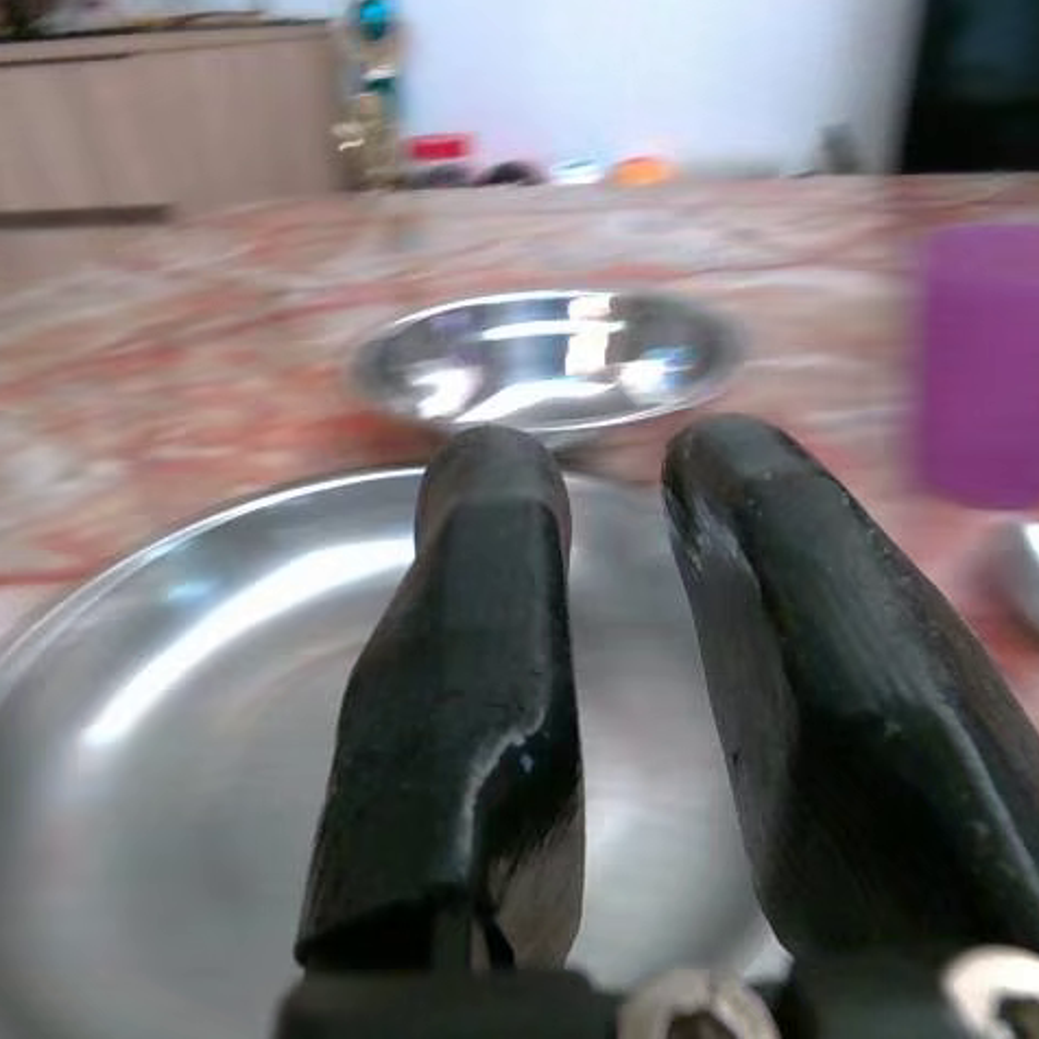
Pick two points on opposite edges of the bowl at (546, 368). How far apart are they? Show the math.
True size ≈ 14.2 cm
Endpoints: (354, 368), (736, 368)
Apparent size = 736 - 354 = 382 px
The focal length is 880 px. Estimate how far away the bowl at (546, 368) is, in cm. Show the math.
Distance = focal length · true size / apparent size = 880 · 14.2 / 382 = 32.7 cm
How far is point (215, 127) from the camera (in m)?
1.054
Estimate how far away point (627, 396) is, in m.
0.339
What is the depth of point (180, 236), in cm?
82.7
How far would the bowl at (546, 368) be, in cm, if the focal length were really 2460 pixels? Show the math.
Distance = focal length · true size / apparent size = 2460 · 14.2 / 382 = 91.4 cm
